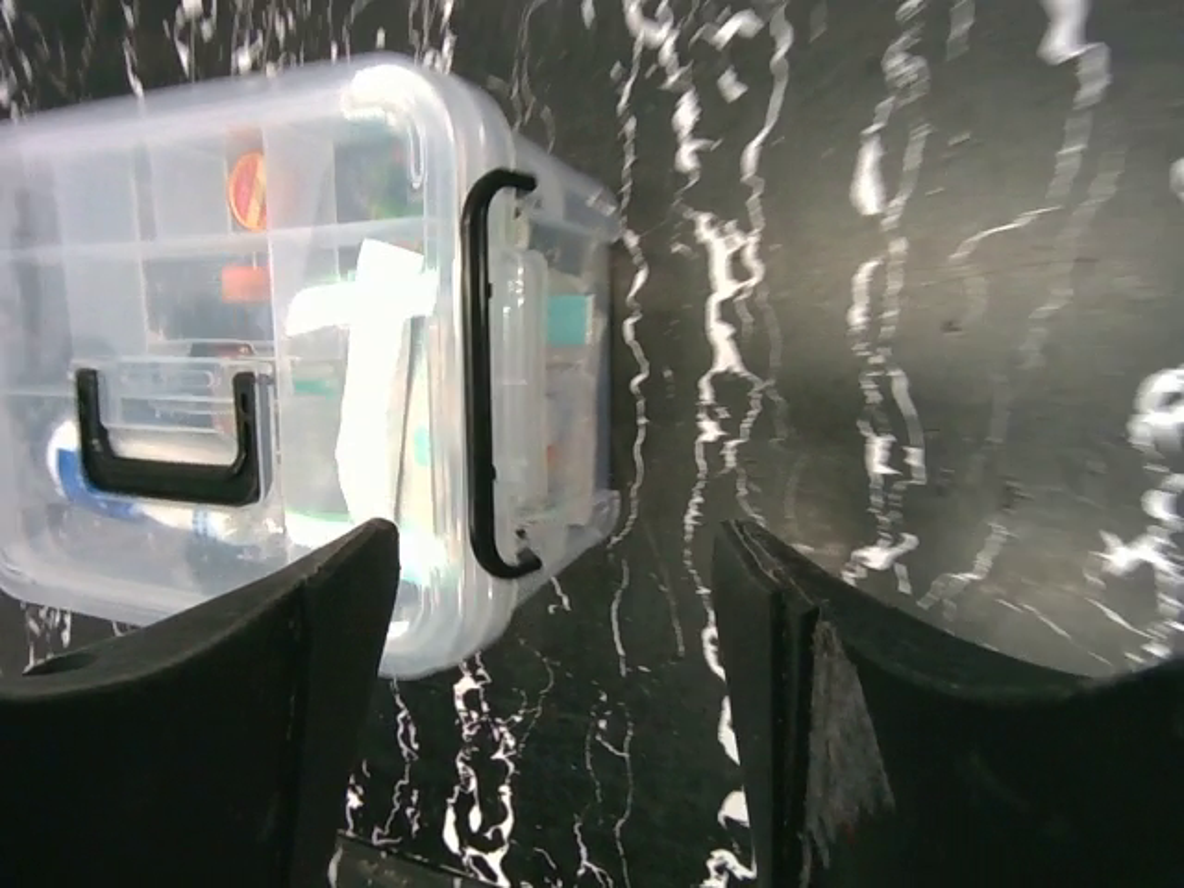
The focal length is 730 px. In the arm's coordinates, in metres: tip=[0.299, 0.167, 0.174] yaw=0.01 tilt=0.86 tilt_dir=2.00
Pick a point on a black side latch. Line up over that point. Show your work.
Black side latch: at (485, 372)
Going straight down, the gripper lands at: (729, 450)
Error right in the picture ≈ -0.035 m
Error up in the picture ≈ 0.032 m
Picture right, in the arm's axes = (cos(yaw), sin(yaw)) = (cos(0.01), sin(0.01)) = (1.000, 0.010)
Picture up, in the arm's axes = (-sin(yaw), cos(yaw)) = (-0.010, 1.000)
Move = error right × picture right + error up × picture up = -0.035 × (1.000, 0.010) + 0.032 × (-0.010, 1.000) = (-0.035, 0.032) m
Target = tip + move = (0.299, 0.167) + (-0.035, 0.032) = (0.264, 0.199) m
Distance to move = √((-0.035)² + 0.032²) = 0.047 m
Lined up already (within 0.02 m)? 0.047 ≥ 0.02, so no
